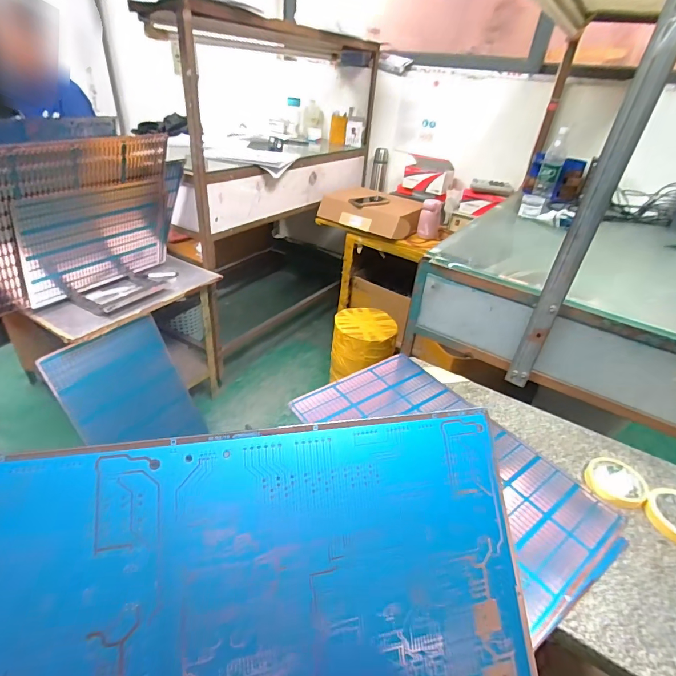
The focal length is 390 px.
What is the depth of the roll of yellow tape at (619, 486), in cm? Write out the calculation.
Edge pixels: (584, 466), (646, 500)
Actual span ≈ 12.4 cm
Span in pixels = √((646 - 584)² + (500 - 466)²) = 71 px
Distance = focal length · actual span / span in pixels = 390 · 12.4 / 71 = 68.1 cm
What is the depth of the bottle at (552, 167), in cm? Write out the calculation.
Edge pixels: (565, 127), (540, 196)
Actual span ≈ 25.0 cm
Span in pixels = √((565 - 540)² + (196 - 127)²) = 73 px
Distance = focal length · actual span / span in pixels = 390 · 25.0 / 73 = 133.6 cm
